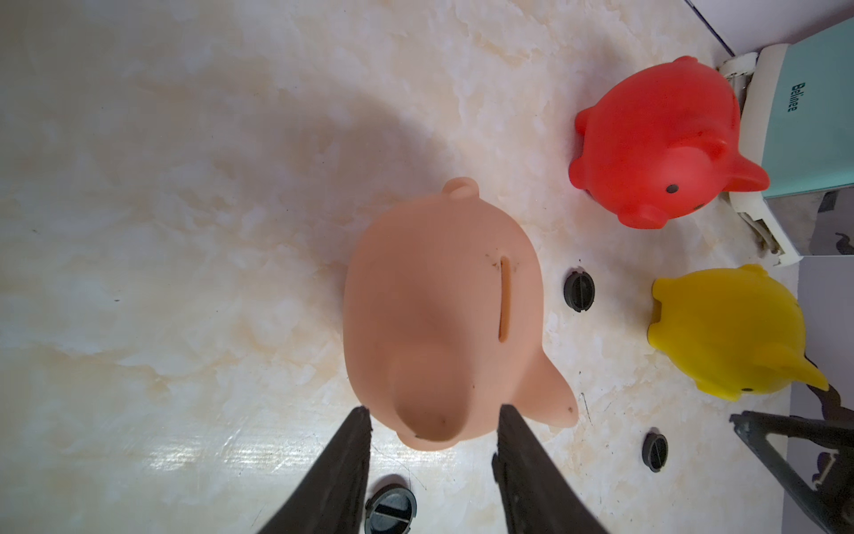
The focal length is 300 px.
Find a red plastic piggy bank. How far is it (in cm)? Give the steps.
Position in the image: (659, 160)
Endpoints: (631, 76), (683, 215)
Span in pixels = √((683 − 631)² + (215 − 76)²) = 148 px
Physical span ≈ 10.9 cm
Distance = focal length × physical span ÷ span in pixels = 300 × 10.9 ÷ 148 = 22.1 cm
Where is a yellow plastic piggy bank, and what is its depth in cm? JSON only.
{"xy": [731, 332], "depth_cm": 26.5}
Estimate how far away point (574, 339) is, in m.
0.28
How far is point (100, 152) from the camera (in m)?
0.14
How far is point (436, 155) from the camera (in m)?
0.22
